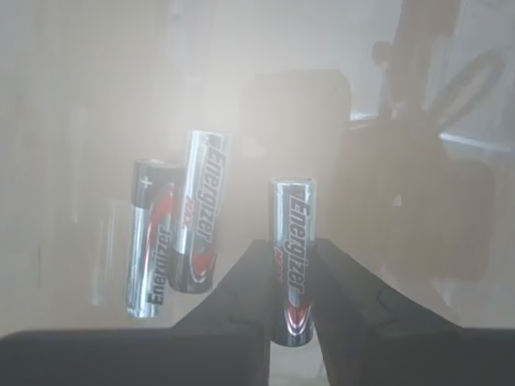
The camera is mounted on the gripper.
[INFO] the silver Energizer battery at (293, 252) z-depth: 9.0cm.
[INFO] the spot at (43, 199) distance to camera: 11.6cm.
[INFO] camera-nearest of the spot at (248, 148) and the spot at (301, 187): The spot at (301, 187).
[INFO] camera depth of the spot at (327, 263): 8.6cm.
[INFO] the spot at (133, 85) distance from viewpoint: 10.8cm.
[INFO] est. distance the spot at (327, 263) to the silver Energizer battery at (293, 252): 0.9cm.
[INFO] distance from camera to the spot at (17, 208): 11.6cm.
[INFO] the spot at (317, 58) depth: 10.7cm.
